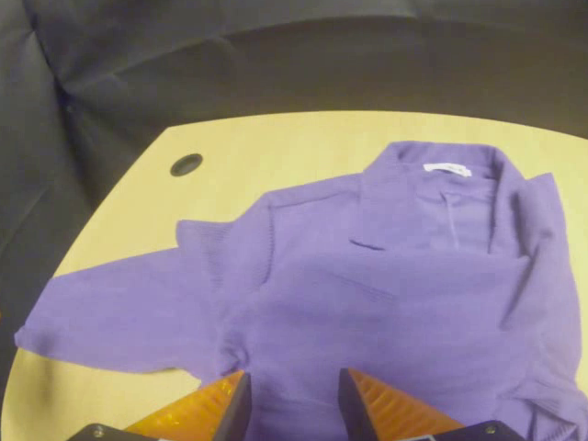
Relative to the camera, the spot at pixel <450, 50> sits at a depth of 29.3 centimetres.
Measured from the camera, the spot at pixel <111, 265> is 30.7 centimetres away.
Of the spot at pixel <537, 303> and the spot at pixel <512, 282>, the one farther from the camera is the spot at pixel <512, 282>.
